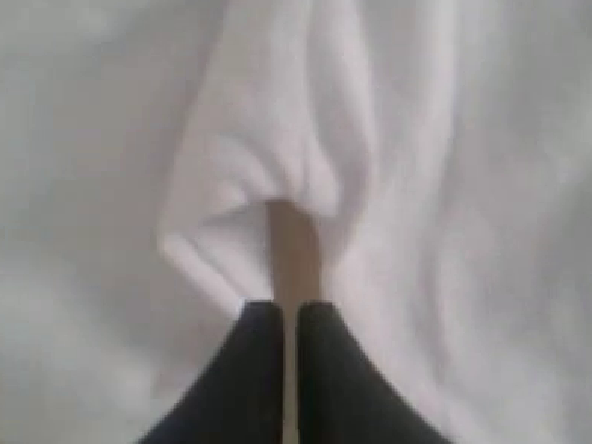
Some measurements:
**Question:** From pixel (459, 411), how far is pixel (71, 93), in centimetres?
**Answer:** 10.1 centimetres

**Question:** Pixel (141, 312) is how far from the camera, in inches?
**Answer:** 6.2 inches

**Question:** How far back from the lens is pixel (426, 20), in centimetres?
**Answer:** 13.1 centimetres

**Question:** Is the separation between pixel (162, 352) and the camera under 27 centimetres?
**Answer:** yes

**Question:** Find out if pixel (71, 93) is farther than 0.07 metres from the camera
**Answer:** yes

